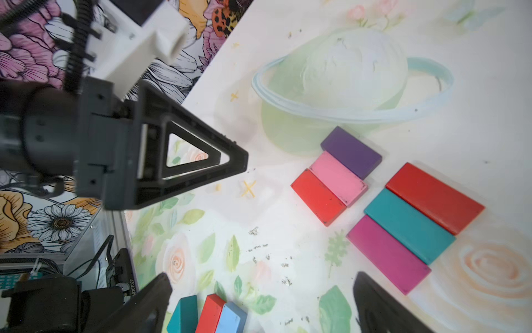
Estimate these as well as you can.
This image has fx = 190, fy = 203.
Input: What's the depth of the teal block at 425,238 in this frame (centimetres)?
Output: 15.5
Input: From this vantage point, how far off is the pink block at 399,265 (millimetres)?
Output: 158
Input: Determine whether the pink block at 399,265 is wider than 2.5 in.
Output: No
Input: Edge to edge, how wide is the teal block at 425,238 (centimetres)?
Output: 2.9
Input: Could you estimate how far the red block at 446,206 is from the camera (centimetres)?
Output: 15.4
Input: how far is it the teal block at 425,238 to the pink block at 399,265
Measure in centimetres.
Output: 2.9
